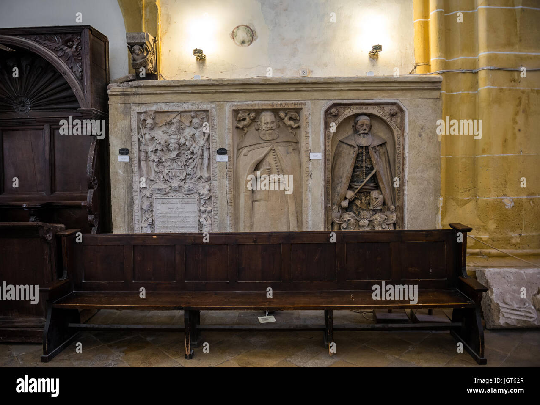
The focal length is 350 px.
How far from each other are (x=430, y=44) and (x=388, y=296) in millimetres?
3394

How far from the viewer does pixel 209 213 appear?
15.1 feet

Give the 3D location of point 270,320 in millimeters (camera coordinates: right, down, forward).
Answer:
(2, 1257, 3771)

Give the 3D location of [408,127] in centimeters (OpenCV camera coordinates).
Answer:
(173, -94, 445)

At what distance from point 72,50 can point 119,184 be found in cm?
177

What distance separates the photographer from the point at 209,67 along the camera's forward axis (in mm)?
5305

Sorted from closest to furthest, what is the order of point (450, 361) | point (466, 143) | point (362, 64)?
point (450, 361) → point (466, 143) → point (362, 64)

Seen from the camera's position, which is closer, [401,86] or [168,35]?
[401,86]

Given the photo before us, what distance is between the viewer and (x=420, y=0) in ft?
15.3

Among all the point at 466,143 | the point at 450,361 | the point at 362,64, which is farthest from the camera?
the point at 362,64

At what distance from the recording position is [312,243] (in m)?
3.33

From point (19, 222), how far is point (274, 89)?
3.11 metres

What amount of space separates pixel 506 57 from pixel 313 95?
2.33 m

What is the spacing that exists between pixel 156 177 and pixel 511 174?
439cm

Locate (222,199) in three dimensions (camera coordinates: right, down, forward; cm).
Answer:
(-61, -4, 456)

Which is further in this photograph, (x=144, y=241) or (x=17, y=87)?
(x=17, y=87)

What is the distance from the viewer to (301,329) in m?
3.04

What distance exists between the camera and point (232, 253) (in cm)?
333

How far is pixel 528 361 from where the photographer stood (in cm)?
288

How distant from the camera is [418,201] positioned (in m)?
4.47

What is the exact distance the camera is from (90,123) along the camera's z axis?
15.2 ft

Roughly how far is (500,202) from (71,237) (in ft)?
15.5

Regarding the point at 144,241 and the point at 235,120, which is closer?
the point at 144,241
